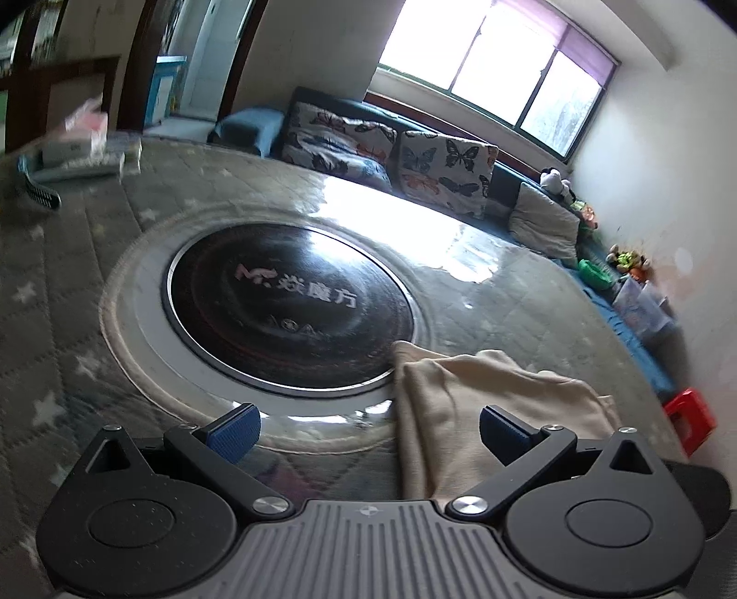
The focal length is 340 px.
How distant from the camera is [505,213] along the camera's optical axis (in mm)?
2058

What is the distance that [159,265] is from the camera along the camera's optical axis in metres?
0.247

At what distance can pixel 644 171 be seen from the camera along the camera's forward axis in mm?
1758

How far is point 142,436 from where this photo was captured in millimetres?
146

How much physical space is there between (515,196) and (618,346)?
180.8 centimetres

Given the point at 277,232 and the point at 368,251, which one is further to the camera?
the point at 368,251

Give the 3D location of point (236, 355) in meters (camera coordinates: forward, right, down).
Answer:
(0.218, -0.091, 0.022)

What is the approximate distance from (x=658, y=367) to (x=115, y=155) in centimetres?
228.1

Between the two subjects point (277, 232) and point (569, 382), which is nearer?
point (569, 382)

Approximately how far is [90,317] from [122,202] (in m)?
0.186

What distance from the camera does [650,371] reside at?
1.306m

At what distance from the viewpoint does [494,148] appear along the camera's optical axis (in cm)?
177.4

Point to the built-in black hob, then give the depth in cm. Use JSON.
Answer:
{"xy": [285, 300], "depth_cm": 27.9}

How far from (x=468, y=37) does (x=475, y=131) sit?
842 millimetres

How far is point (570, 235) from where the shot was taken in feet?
6.709

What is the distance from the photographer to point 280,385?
0.215 meters

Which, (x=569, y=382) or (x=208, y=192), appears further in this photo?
(x=208, y=192)

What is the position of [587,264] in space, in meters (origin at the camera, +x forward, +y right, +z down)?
(1.937, 1.449, -0.388)

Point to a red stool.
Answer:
[689,419]

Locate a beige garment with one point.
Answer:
[481, 402]
